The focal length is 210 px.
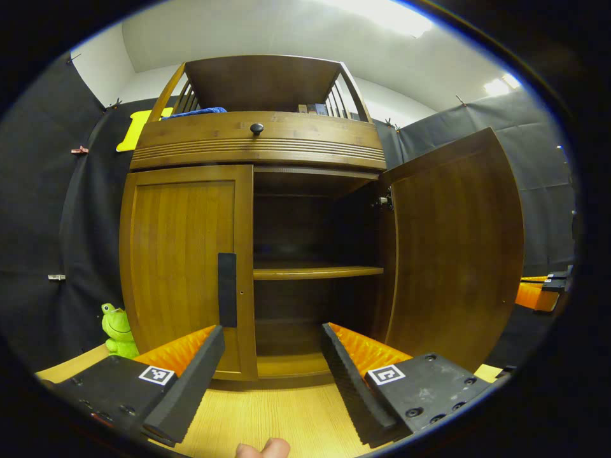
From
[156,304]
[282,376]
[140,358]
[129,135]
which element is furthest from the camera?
[129,135]

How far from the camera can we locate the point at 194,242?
337 millimetres

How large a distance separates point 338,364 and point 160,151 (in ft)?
1.61

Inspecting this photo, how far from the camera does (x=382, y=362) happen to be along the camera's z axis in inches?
3.26

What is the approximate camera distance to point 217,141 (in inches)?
14.12

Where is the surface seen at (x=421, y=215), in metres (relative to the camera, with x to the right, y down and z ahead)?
(0.207, -0.027, 0.321)

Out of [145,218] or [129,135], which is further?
[129,135]

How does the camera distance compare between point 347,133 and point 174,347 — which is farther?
point 347,133

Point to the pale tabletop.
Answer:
(272,416)

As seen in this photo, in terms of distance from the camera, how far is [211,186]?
0.35 meters

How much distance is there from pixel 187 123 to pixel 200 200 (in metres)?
0.23

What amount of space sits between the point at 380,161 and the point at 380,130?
0.99 m

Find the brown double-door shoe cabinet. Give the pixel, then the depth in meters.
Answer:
[259,210], 0.742 meters

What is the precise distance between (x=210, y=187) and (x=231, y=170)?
2.22 inches

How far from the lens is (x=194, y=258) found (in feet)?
1.10

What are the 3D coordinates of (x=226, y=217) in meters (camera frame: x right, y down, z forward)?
(-0.144, -0.024, 0.354)

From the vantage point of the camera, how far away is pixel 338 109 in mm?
647

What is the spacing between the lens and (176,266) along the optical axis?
325mm

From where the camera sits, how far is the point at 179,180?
1.084 feet
